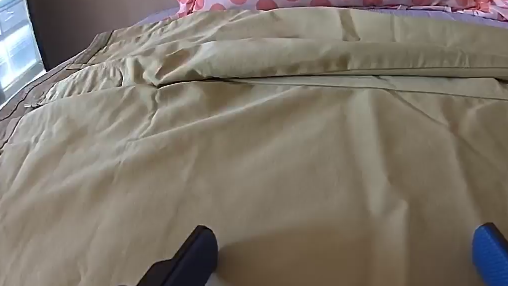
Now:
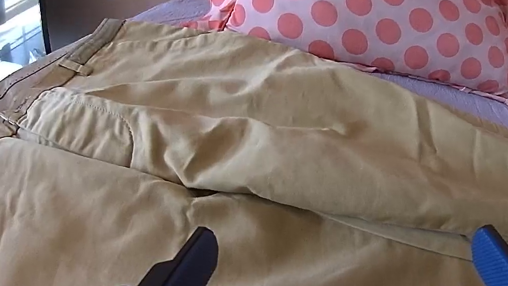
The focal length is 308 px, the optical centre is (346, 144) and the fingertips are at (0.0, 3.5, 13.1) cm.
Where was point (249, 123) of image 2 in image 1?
[202, 45]
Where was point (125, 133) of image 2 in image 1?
[117, 73]
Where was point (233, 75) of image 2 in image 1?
[196, 35]
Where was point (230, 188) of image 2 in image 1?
[184, 75]
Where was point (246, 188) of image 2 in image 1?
[194, 71]
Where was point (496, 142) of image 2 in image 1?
[415, 21]
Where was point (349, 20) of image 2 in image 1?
out of view
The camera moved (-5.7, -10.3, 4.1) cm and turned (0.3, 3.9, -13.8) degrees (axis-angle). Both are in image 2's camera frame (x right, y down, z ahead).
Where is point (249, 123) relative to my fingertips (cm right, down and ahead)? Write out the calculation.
In image 1: (202, 45)
Lens distortion: too large to triangulate
Depth ≈ 19.0 cm
Right of the camera ≈ -6.2 cm
Down from the camera ≈ -1.3 cm
From the fingertips = (right, down, depth) - fingertips = (-6.2, -1.3, 19.0) - (0.0, 3.5, 13.1) = (-6.2, -4.8, 5.9) cm
Between the fingers? no
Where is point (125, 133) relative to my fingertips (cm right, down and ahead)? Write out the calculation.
In image 1: (117, 73)
Lens distortion: too large to triangulate
Depth ≈ 15.9 cm
Right of the camera ≈ -14.0 cm
Down from the camera ≈ -0.7 cm
From the fingertips = (right, down, depth) - fingertips = (-14.0, -0.7, 15.9) - (0.0, 3.5, 13.1) = (-14.0, -4.2, 2.8) cm
Between the fingers? no
